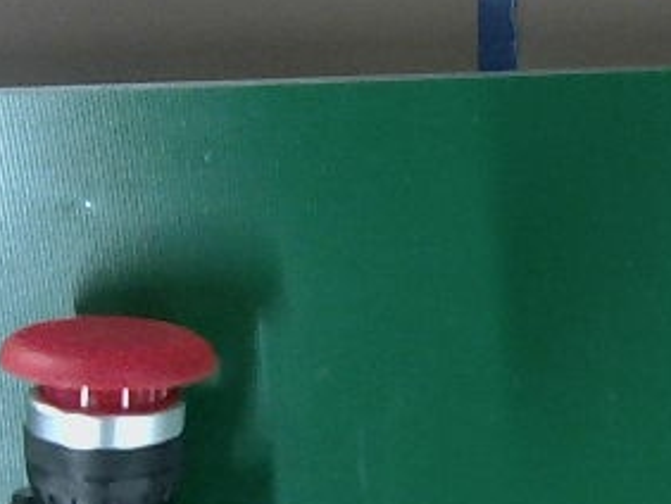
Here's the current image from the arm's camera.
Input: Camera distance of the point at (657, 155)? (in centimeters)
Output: 21.7 cm or so.
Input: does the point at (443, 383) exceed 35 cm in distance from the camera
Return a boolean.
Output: False
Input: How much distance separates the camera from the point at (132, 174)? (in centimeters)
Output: Its depth is about 22.7 cm.
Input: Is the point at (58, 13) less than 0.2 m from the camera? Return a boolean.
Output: False
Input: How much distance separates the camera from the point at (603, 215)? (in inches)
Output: It's about 8.6 in away.
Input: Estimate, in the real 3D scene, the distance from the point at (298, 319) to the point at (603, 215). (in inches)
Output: My estimate is 2.6 in.
